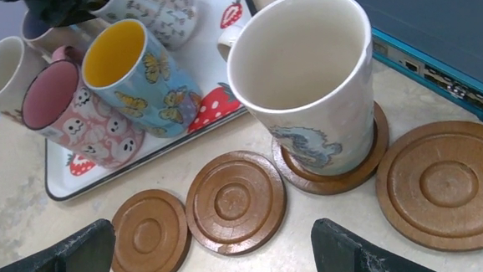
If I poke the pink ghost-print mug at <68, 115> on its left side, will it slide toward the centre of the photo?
Yes
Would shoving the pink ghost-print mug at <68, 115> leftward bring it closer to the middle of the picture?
No
